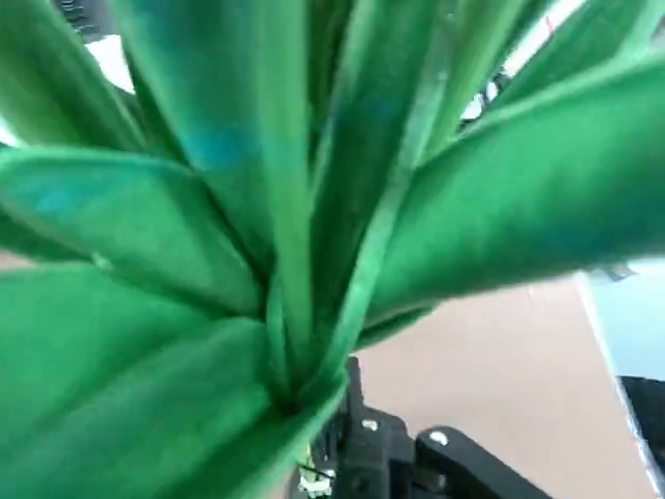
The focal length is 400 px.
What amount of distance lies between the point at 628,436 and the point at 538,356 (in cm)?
17.5

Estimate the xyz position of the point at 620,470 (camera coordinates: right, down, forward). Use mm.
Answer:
(428, 325, 599)

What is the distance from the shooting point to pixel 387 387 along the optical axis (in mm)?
603

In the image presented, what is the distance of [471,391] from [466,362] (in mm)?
43

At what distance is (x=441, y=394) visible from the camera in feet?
1.990

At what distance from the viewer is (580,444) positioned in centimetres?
60.4

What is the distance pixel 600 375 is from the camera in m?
0.634

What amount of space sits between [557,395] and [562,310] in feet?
0.447

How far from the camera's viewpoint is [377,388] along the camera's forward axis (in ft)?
1.973

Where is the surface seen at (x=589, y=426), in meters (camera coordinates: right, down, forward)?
(0.390, 0.266, 0.612)

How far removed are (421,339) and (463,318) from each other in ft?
0.259

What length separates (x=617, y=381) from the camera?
0.636 m

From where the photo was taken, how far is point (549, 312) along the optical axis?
655 millimetres

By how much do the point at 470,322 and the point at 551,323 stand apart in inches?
5.38

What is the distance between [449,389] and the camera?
24.00 inches

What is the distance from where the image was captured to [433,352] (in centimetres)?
62.2

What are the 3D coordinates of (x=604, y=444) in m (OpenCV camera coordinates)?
(0.409, 0.290, 0.607)

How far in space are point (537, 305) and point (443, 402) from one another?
0.227 meters
